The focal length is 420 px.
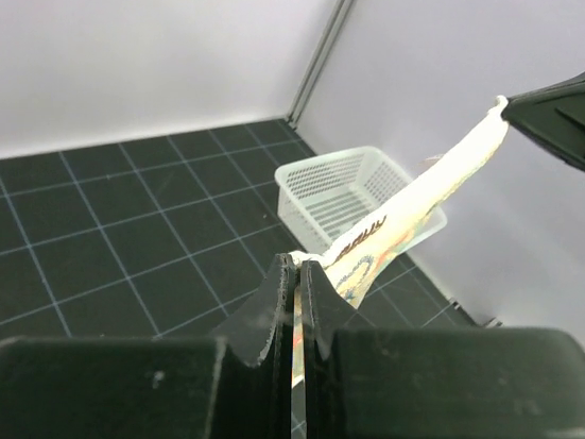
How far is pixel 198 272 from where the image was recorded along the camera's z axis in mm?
712

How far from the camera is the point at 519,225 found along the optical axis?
828 mm

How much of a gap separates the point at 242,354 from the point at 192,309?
654mm

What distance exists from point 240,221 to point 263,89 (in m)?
0.38

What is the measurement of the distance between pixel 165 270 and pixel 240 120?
48.2cm

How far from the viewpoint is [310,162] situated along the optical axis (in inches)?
33.35

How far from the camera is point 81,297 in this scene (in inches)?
24.14

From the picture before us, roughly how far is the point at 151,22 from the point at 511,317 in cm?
92.7

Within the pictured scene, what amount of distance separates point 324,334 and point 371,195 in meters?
0.97

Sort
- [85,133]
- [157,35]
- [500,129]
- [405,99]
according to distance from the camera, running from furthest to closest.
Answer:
[405,99] > [85,133] > [157,35] > [500,129]

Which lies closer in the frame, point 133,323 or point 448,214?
point 133,323

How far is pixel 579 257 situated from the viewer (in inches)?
30.21

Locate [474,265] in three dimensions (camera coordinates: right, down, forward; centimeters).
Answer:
(40.8, 10.3, 92.2)

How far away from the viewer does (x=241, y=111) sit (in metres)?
1.03

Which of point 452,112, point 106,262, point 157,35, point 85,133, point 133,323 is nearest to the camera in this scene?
point 133,323

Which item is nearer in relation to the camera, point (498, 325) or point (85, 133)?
point (85, 133)

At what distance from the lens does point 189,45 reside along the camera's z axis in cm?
79.6

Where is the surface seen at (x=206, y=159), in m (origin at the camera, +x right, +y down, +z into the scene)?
(-0.184, -0.128, 0.900)

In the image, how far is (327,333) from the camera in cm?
7.9

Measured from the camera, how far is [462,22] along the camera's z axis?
0.80 metres

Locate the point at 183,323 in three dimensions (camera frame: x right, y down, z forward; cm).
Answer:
(-16.7, 15.9, 64.4)

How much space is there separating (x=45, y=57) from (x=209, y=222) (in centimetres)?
37.1
